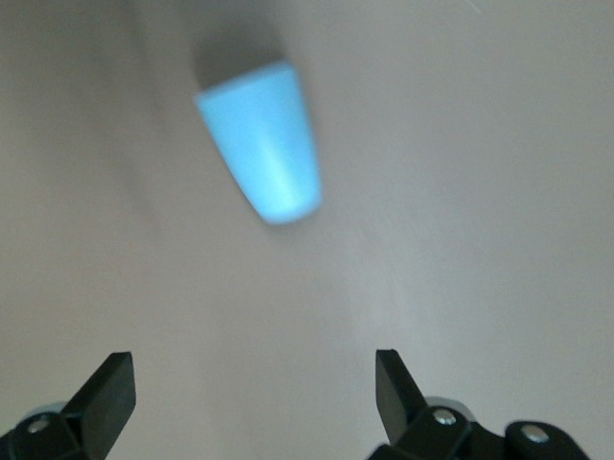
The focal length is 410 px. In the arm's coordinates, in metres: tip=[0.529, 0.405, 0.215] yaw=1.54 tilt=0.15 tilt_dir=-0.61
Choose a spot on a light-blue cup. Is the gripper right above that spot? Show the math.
Light-blue cup: at (255, 115)
Spot straight below the gripper: (287, 218)
Gap right in the image: about -0.018 m
Gap up in the image: about 0.092 m
Image right, in the arm's axes = (cos(yaw), sin(yaw)) = (cos(1.54), sin(1.54)) = (0.031, 1.000)
Image up, in the arm's axes = (-sin(yaw), cos(yaw)) = (-1.000, 0.031)
Move = gap right * image right + gap up * image up = -0.018 * (0.031, 1.000) + 0.092 * (-1.000, 0.031) = (-0.093, -0.015) m
Goal = tip + move = (0.529, 0.405) + (-0.093, -0.015) = (0.436, 0.390) m
Length of the move = sqrt((-0.093)^2 + (-0.015)^2) = 0.094 m
Lined up (within 0.02 m)? 0.094 >= 0.02, so no
